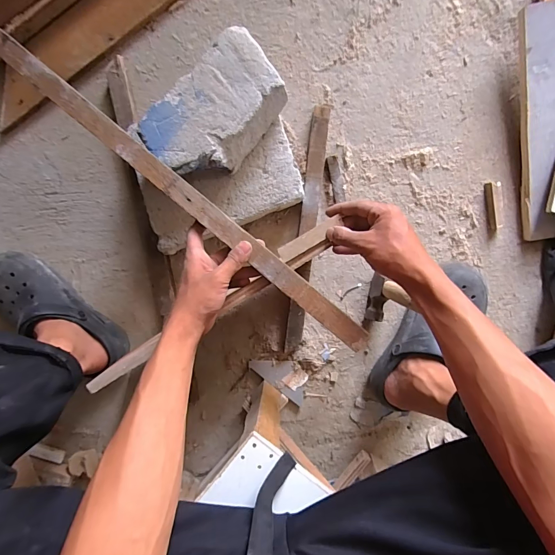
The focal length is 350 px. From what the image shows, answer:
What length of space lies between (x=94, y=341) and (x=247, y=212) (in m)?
0.34

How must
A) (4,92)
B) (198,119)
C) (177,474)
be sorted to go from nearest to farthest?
(177,474) → (198,119) → (4,92)

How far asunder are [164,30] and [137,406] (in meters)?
0.61

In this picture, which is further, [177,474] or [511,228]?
[511,228]

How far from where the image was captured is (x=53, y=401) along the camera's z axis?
0.43m

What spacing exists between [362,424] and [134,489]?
1.537ft

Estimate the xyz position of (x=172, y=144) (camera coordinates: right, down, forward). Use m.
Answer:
(-0.143, -0.181, 0.481)

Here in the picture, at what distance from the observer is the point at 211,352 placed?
0.65 metres

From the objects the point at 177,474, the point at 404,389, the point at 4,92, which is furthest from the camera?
the point at 4,92

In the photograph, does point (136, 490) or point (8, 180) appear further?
point (8, 180)

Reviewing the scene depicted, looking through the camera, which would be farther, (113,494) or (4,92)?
(4,92)

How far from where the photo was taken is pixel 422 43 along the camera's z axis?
0.59 m

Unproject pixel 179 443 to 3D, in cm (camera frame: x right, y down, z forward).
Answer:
(-9.5, 16.2, 34.5)

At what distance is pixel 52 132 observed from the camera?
0.63 m

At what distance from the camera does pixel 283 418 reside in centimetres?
65.9

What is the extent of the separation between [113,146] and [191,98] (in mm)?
122

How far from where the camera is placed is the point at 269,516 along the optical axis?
1.259 ft

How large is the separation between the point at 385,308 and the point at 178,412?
0.42 meters

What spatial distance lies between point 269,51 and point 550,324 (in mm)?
676

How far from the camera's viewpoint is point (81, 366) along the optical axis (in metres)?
0.55

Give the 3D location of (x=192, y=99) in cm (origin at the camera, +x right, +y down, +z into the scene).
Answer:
(-11.5, -24.0, 47.7)

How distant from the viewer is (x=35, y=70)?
442mm

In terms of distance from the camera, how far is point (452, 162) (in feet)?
2.00
